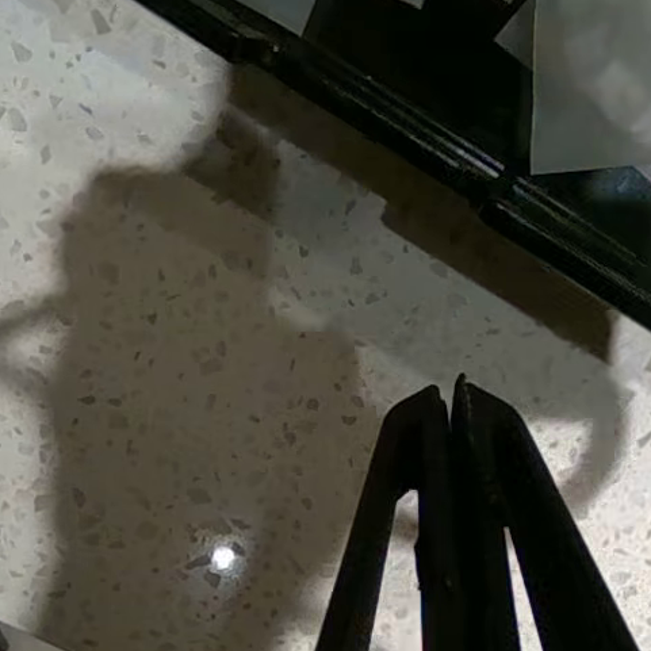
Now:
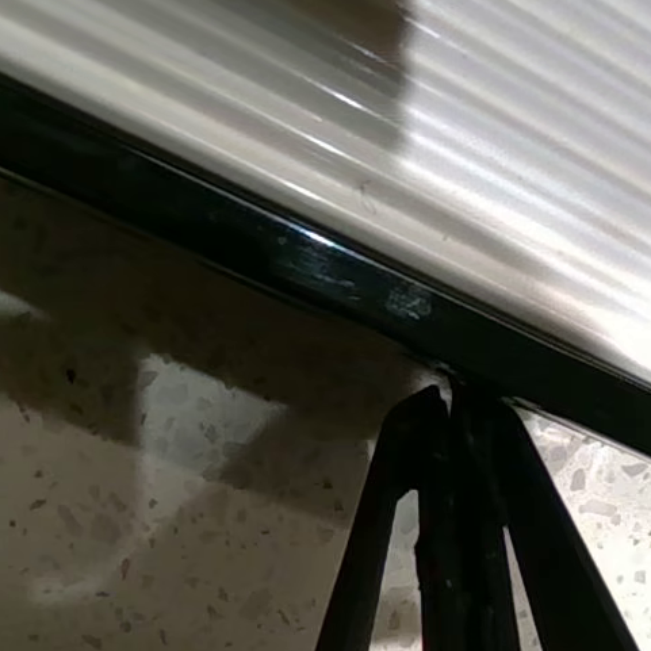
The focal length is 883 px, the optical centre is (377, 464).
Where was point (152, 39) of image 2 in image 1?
out of view
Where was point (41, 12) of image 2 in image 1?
out of view
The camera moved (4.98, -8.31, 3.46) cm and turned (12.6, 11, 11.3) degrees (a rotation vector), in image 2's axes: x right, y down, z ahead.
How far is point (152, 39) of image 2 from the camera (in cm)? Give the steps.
In image 1: out of view, so can't triangulate
Estimated depth ≈ 8.5 cm
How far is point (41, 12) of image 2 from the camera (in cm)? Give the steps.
In image 1: out of view, so can't triangulate
Estimated depth ≈ 8.2 cm
